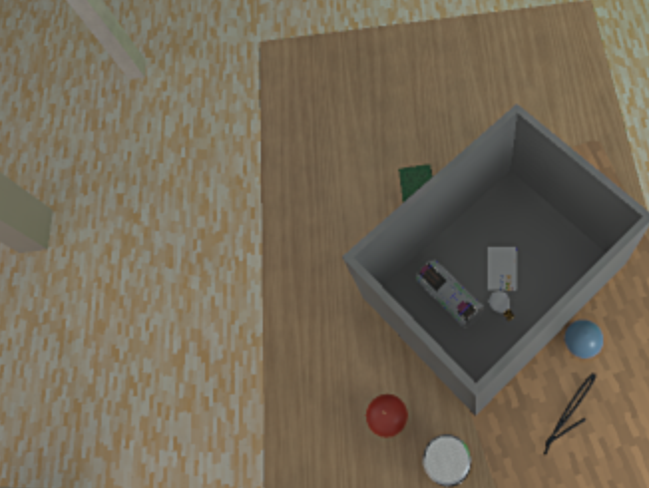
Measured point to point, the card @ 502,269 and the ball @ 584,339 are 0.21 metres apart.
Measured in 3D, the distance from the surface at 438,479 to the can @ 448,293 is 0.31 metres.
Comparing the ball @ 584,339 with the surface at 536,204, the object at greater depth is the surface at 536,204.
The can @ 448,293 is at a depth of 1.20 metres.
Depth comparison of the surface at 516,279 and the surface at 166,234: the farther is the surface at 166,234.
